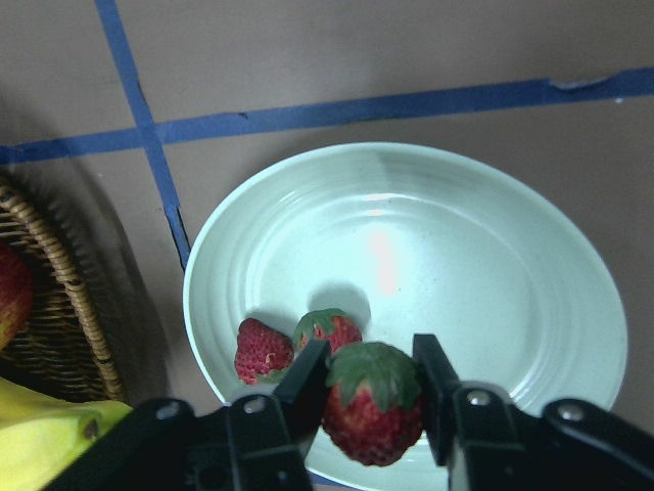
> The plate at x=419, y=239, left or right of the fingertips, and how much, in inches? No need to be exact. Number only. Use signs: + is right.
1
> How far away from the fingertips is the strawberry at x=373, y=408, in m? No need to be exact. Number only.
0.03
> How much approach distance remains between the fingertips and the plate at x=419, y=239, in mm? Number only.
57
